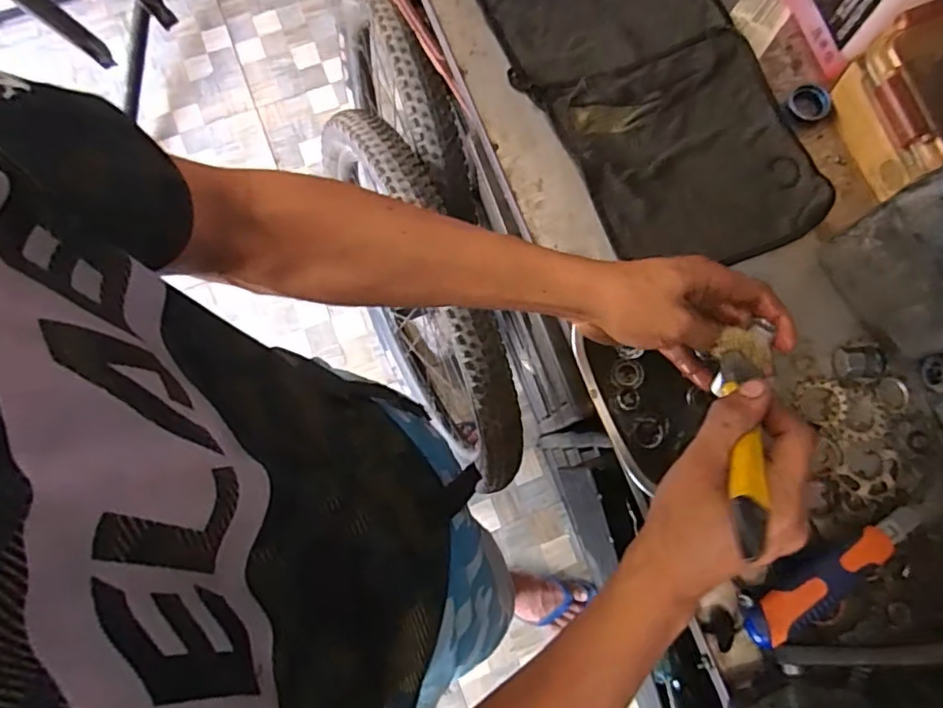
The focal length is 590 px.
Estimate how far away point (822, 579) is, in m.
0.483
